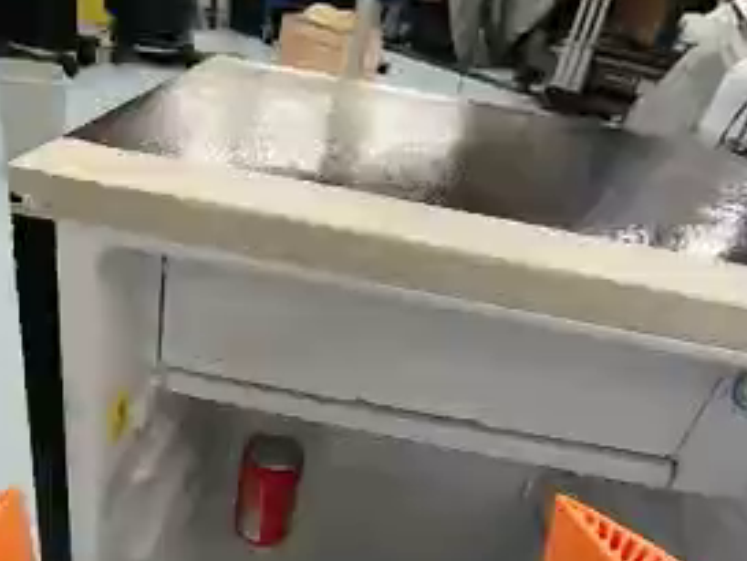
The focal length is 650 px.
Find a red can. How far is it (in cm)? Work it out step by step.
Pixel: (266, 488)
Endpoints: (258, 546), (276, 435)
Span in the image = √((276 − 258)² + (546 − 435)²) = 112 px
Physical span ≈ 10.8 cm
Depth = focal length × physical span ÷ span in the image = 650 × 10.8 ÷ 112 = 62.7 cm
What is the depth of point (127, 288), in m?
0.349
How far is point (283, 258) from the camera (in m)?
0.277
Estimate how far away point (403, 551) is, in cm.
69.1
